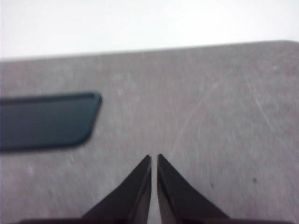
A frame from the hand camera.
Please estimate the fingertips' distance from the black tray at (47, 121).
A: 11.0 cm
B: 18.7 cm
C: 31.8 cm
C
